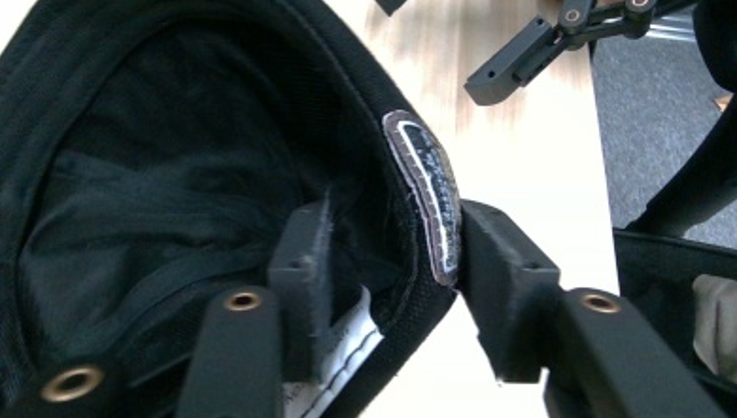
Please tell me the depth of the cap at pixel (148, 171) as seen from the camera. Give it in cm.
The camera sees the cap at pixel (148, 171) at a depth of 18.0 cm.
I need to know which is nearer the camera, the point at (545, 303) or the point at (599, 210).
Of the point at (545, 303) and the point at (599, 210), the camera is closer to the point at (545, 303).
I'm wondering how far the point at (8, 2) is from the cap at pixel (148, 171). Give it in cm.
The estimated distance from the point at (8, 2) to the cap at pixel (148, 171) is 17.9 cm.
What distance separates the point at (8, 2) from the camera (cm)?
The scene depth at the point at (8, 2) is 24.7 cm.
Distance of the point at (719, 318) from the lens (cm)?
From the viewpoint of this photo, the point at (719, 318) is 28.5 cm away.
